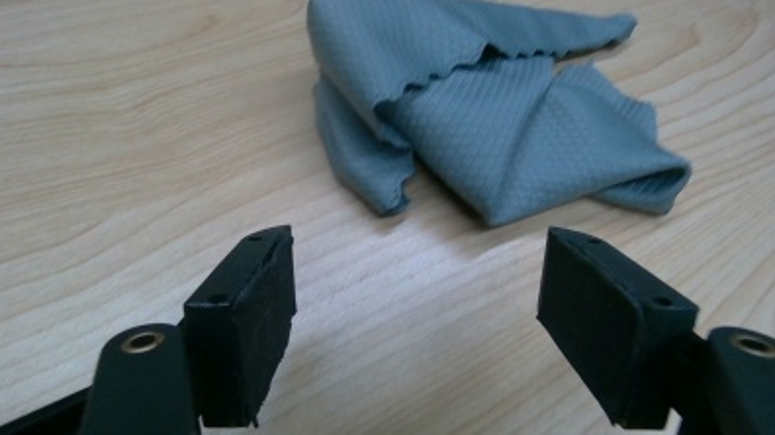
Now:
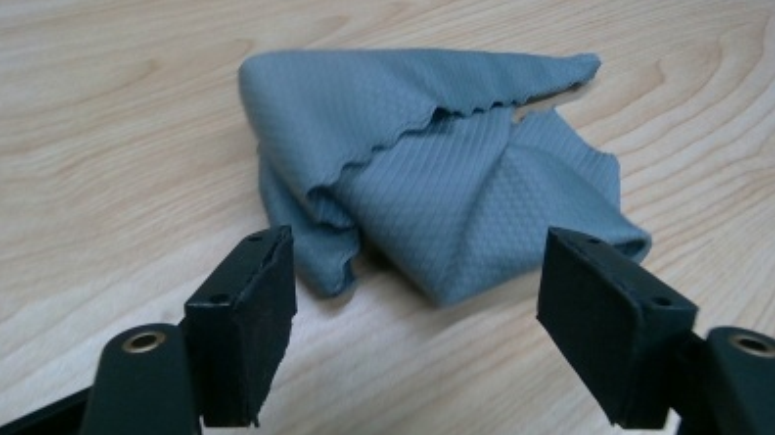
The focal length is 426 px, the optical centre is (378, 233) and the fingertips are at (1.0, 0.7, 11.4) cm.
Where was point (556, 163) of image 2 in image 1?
[598, 100]
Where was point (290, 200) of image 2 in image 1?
[351, 124]
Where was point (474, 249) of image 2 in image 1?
[522, 174]
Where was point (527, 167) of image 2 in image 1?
[571, 102]
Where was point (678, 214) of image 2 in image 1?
[714, 159]
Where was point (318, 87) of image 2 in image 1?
[379, 18]
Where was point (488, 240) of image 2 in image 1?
[534, 166]
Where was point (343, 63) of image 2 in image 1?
[401, 1]
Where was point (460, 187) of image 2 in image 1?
[510, 113]
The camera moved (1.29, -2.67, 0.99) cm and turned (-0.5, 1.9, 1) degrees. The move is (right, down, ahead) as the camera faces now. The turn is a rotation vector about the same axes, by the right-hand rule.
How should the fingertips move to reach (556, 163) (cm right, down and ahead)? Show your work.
Same point in image 1: (598, 100)
Lens distortion: small
Without the rotation = (598, 100) rotated by (0.5, -1.9, -1) degrees = (579, 94)
Disparity in y = 94 - 163 = -69 px
Pixels from centre = 94 - 233 = -139 px
Depth = (focal length × move down - pixels from centre × move ahead) / disparity = (426 × (-2.67) - (-139) × 0.99) / (-69) = (-1137.42 - (-137.61)) / (-69) = -999.81 / (-69) = 14.5 cm
Right of the camera = (x - centre x) × depth / focal length = (556 - 378) × 14.5 / 426 = 6.1 cm
Down from the camera = (y - centre y) × depth / focal length = (163 - 233) × 14.5 / 426 = -2.4 cm
Offset = (right, down, depth) - fingertips = (6.1, -2.4, 14.5) - (1.0, 0.7, 11.4) = (5.1, -3.1, 3.1) cm
Between the fingers? no
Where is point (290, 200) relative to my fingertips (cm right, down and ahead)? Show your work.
Same point in image 1: (351, 124)
Lens distortion: small
Without the rotation = (351, 124) rotated by (0.5, -1.9, -1) degrees = (335, 120)
Disparity in y = 120 - 200 = -80 px
Pixels from centre = 120 - 233 = -113 px
Depth = (focal length × move down - pixels from centre × move ahead) / disparity = (426 × (-2.67) - (-113) × 0.99) / (-80) = (-1137.42 - (-111.87)) / (-80) = -1025.55 / (-80) = 12.8 cm
Right of the camera = (x - centre x) × depth / focal length = (290 - 378) × 12.8 / 426 = -2.6 cm
Down from the camera = (y - centre y) × depth / focal length = (200 - 233) × 12.8 / 426 = -1.0 cm
Offset = (right, down, depth) - fingertips = (-2.6, -1.0, 12.8) - (1.0, 0.7, 11.4) = (-3.6, -1.7, 1.4) cm
Between the fingers? no
